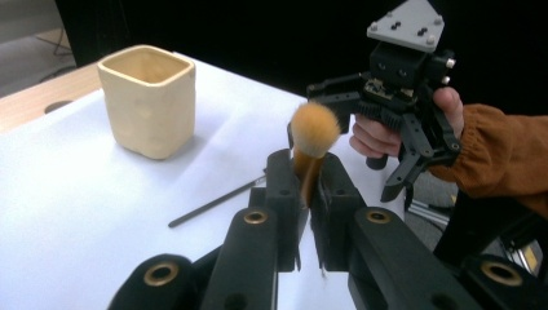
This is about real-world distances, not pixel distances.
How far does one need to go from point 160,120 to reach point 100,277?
162mm

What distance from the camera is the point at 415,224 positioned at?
1.308 metres

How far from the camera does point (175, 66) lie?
1.134ft

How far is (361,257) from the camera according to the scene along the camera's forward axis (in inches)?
2.76

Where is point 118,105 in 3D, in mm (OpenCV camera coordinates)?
(-169, -54, 304)

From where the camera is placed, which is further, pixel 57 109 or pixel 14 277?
pixel 57 109

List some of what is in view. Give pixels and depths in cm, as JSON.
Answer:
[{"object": "makeup brush", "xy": [314, 129], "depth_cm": 7.3}]

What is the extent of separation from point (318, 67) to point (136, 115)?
69.5 cm

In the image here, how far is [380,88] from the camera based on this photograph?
264 mm

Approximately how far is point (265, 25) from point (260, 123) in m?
0.568

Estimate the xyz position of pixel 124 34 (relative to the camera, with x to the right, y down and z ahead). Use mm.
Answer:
(-622, -506, 1163)

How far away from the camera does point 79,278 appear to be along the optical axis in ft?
0.776

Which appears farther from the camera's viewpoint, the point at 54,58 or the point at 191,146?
the point at 54,58

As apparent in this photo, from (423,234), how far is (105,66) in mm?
1375

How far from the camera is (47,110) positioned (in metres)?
0.410

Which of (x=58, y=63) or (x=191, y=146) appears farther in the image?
(x=58, y=63)

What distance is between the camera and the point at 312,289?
0.271 meters

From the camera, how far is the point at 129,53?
1.074ft
